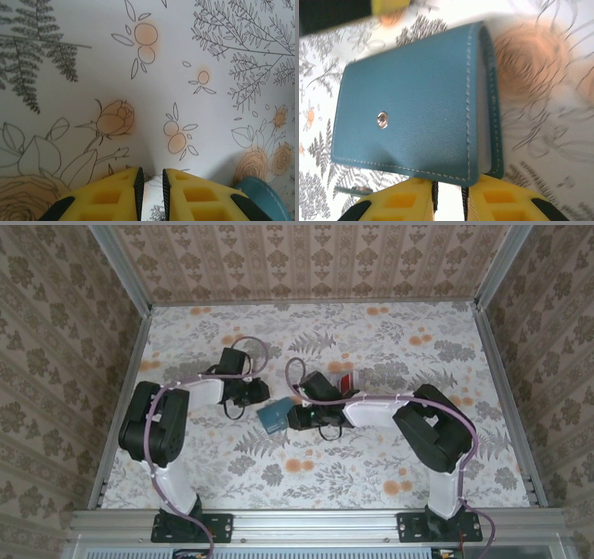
How far is the holder at pixel <265, 198> displaced sideways from the gripper fingers? (in millimetres) Answer in a sentence. -> That's 68 mm right.
vertical offset, wrist-cam image, gripper line to the holder at pixel <265, 198>
(in millimetres) Answer in a sentence. -> Moving 23 mm down aligns it.
